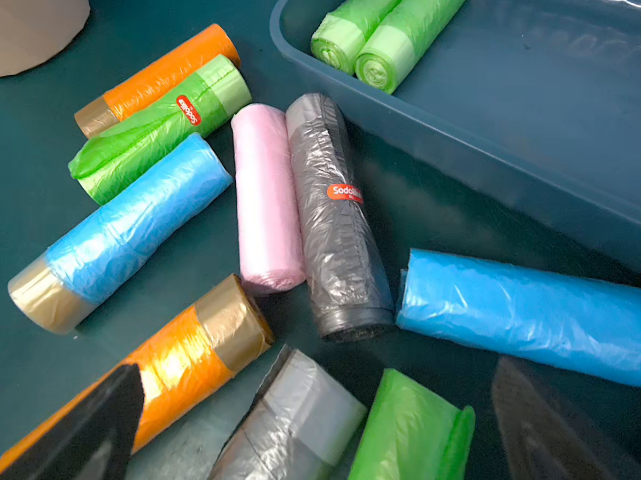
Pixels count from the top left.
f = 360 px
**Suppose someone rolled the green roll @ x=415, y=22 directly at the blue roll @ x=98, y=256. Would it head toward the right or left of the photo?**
left

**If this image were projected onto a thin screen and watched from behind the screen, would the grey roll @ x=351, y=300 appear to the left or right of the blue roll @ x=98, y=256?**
left

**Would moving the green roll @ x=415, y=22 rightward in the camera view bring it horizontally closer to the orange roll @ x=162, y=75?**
no

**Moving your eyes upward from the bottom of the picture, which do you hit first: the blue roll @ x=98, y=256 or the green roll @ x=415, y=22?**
the blue roll

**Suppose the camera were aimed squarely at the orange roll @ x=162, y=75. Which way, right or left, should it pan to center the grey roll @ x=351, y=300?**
right

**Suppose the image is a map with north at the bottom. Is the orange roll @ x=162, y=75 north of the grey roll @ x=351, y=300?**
no

